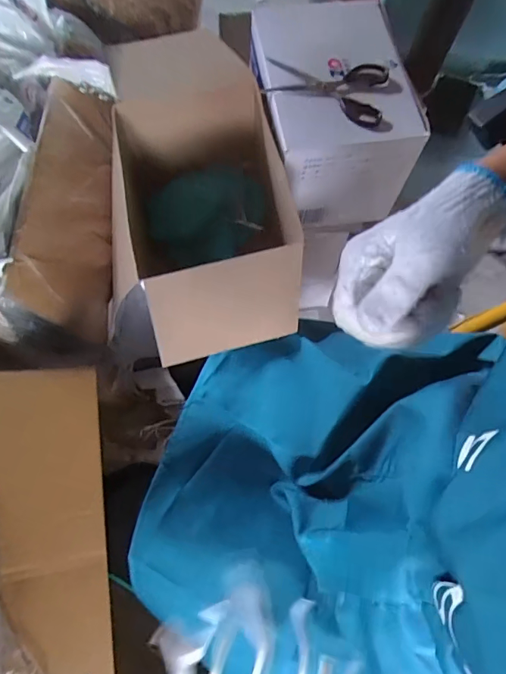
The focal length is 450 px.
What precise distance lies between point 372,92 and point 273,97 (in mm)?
136

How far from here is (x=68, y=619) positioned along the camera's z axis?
411 millimetres

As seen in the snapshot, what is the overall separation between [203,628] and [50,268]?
40.4 cm

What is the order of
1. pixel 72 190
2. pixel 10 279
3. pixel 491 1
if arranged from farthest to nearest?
pixel 491 1
pixel 72 190
pixel 10 279

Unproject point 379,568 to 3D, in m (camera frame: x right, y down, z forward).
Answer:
(0.095, 0.175, 0.340)

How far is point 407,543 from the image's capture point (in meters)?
0.328

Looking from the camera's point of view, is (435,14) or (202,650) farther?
(435,14)

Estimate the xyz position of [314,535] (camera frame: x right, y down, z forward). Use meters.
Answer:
(0.057, 0.183, 0.416)

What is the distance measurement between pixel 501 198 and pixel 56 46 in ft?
1.918

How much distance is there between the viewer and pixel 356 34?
722 millimetres

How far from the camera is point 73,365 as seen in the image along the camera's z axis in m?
0.603

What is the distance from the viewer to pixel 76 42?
1.976 feet

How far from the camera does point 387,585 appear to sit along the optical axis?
1.089 feet

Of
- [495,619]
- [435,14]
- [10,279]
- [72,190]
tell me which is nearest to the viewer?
[495,619]

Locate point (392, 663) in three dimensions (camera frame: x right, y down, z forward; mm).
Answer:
(102, 240, 330)

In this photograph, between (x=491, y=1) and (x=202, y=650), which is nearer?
(x=202, y=650)

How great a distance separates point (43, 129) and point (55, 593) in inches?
19.77

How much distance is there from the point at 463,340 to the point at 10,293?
46.7 cm

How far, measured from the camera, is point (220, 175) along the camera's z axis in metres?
0.697

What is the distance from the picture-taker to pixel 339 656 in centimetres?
37.6

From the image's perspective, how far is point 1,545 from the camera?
407 millimetres

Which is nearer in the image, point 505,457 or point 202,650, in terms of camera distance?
point 505,457

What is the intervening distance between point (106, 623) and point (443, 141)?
89.5 centimetres
